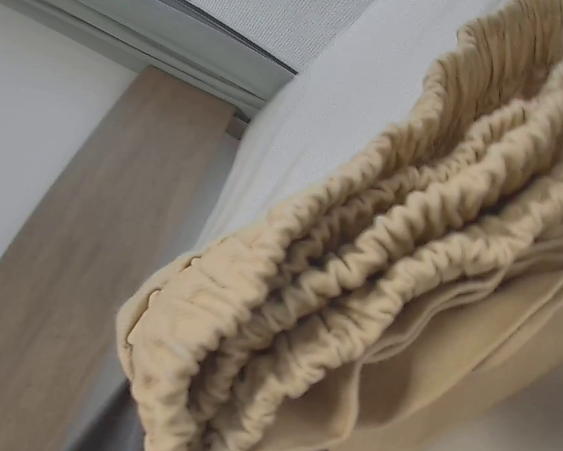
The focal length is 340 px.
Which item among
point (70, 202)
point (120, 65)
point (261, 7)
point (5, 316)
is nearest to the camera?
point (5, 316)

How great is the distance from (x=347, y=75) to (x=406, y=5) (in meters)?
0.18

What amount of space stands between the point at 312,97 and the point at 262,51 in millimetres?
469

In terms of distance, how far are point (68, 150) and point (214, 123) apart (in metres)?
0.53

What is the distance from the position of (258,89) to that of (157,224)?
0.59m

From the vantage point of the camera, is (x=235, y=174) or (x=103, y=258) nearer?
(x=103, y=258)

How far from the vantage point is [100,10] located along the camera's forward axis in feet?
2.98

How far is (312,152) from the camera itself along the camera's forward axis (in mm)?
638

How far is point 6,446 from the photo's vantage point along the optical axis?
613mm

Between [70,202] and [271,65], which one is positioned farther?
[271,65]

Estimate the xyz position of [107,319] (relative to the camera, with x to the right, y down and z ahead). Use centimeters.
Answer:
(-45.7, 26.7, 83.8)

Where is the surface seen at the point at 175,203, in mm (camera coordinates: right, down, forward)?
(-331, -67, 1034)

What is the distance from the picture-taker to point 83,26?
980 millimetres

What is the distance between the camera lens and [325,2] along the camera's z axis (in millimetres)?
932

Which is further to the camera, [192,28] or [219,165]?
[219,165]

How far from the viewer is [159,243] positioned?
97.3cm

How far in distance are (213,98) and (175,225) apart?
0.53 meters

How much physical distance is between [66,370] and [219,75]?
1.04m

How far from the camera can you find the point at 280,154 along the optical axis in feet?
2.60

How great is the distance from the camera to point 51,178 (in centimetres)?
90.7

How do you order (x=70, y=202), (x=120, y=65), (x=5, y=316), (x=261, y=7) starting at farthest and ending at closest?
(x=120, y=65) → (x=261, y=7) → (x=70, y=202) → (x=5, y=316)

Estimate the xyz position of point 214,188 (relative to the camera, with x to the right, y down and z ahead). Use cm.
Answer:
(-23.1, -12.9, 117.5)

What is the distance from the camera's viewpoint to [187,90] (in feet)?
3.87
